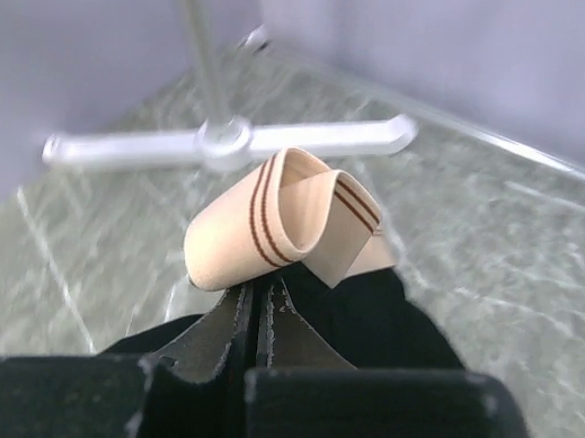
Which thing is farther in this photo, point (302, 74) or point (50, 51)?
point (302, 74)

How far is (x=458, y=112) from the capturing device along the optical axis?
0.509 m

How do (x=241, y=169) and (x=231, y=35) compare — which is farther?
(x=231, y=35)

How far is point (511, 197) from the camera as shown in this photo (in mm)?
406

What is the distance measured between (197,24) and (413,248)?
0.251 meters

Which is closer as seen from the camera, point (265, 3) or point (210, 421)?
point (210, 421)

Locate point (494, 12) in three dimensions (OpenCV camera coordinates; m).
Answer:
(0.190, -0.194, 0.421)

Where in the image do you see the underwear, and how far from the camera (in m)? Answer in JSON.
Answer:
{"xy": [293, 221], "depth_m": 0.129}

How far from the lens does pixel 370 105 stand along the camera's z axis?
19.70 inches

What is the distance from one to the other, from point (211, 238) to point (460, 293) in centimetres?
27.8

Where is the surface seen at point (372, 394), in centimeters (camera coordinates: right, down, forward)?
(0.6, 1.3, 3.2)

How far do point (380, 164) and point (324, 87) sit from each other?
0.142 metres

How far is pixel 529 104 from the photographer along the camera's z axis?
0.455 metres

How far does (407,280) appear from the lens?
1.175 feet

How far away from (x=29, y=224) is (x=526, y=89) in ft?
1.663

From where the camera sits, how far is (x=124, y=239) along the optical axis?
1.311ft

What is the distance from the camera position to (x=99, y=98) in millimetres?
485

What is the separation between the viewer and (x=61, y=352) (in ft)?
1.094
